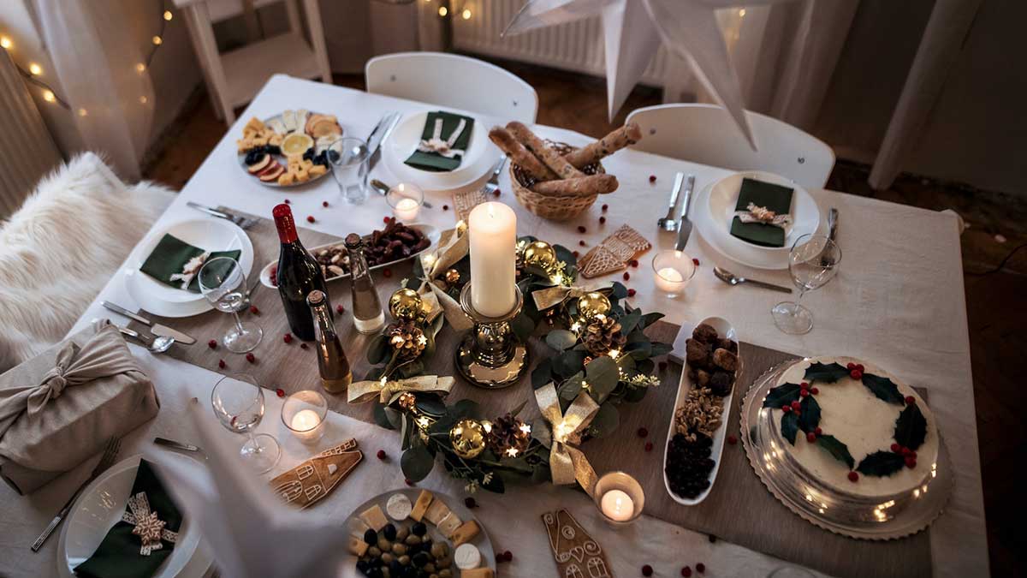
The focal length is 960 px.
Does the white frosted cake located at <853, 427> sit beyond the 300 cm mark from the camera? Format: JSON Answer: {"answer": false}
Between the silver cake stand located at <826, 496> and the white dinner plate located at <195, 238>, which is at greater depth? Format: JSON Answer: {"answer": "white dinner plate"}
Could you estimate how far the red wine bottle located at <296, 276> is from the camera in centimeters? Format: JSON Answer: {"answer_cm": 162}
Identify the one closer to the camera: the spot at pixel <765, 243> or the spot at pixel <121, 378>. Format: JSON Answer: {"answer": "spot at pixel <121, 378>"}
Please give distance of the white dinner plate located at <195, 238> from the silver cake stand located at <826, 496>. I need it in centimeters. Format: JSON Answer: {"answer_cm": 121}
